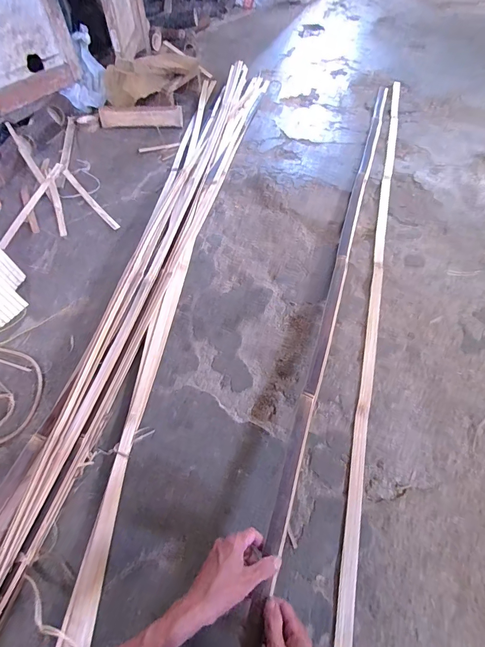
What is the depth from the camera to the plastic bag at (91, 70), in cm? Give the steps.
Edge pixels: (87, 29), (72, 105)
Real size parallel to the image plane: about 30.3 cm
Size in pixels = sqrt((87 - 72)^2 + (105 - 29)^2) = 77 px
Focal length: about 340 px
Distance = focal length * real size / size in pixels = 340 * 30.3 / 77 = 133.8 cm
